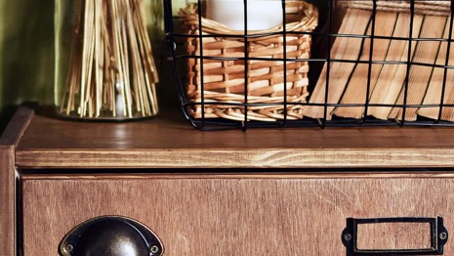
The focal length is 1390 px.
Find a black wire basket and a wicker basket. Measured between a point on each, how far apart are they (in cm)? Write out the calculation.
Black wire basket: at (355, 56), depth ≈ 115.6 cm
Wicker basket: at (248, 66), depth ≈ 111.7 cm
Difference across the image ≈ 8.9 cm
Depth difference = 115.6 - 111.7 = 3.9 cm
Distance = √(difference across the image² + depth difference²) = √(8.9² + 3.9²) = 9.7 cm
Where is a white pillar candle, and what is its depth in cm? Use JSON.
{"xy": [256, 8], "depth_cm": 113.5}
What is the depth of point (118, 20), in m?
1.15
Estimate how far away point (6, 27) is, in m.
1.29
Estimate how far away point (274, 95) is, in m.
1.14
